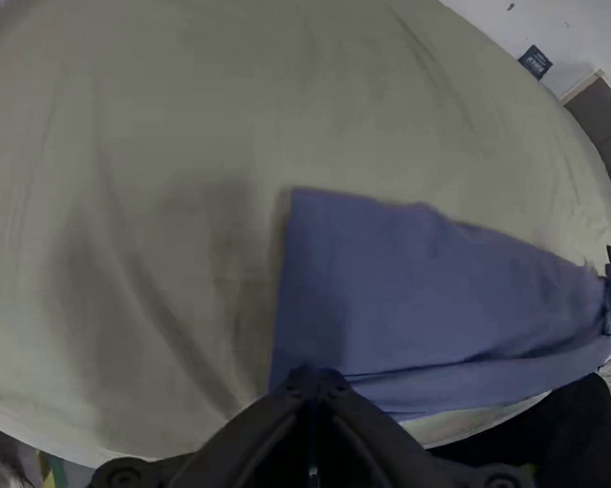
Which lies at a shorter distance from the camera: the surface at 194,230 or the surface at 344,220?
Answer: the surface at 194,230
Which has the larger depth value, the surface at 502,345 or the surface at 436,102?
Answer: the surface at 436,102
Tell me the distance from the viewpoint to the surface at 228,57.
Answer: 180 mm
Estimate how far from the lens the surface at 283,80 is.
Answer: 187 mm
